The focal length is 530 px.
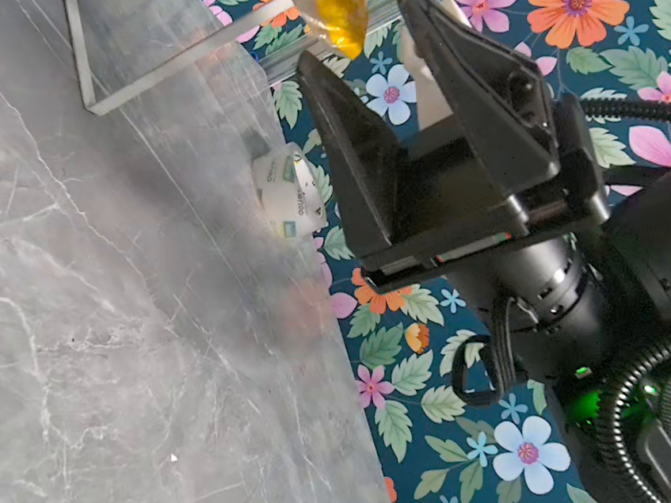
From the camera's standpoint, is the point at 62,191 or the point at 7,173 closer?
the point at 7,173

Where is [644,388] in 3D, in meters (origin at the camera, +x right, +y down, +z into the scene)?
(0.136, 0.058, 0.265)

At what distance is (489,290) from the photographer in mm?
247

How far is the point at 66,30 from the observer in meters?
0.333

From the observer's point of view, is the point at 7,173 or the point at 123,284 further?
the point at 123,284

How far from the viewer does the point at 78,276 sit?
268 mm

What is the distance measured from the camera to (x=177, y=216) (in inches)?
15.56

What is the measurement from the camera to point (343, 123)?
0.729ft

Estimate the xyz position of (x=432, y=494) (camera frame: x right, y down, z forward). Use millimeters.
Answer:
(123, 309, 751)

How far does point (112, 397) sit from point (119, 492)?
4.4cm

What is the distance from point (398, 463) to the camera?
767 mm

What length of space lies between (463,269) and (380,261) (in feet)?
0.111

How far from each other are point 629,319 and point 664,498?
7.5cm

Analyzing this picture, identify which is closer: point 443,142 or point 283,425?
point 443,142

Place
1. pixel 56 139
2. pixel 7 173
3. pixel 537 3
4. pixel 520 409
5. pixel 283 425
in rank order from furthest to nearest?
pixel 537 3, pixel 520 409, pixel 283 425, pixel 56 139, pixel 7 173

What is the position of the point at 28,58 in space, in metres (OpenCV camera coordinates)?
(-0.180, -0.106, 0.285)

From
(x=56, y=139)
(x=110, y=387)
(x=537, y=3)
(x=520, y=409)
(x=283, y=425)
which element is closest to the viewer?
(x=110, y=387)

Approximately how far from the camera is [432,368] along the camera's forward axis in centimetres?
77.4

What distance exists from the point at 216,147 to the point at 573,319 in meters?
0.372

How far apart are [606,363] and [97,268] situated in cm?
26.3

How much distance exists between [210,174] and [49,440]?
0.997 feet

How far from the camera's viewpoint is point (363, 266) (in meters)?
0.238

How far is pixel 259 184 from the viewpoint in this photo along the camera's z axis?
60.2 cm
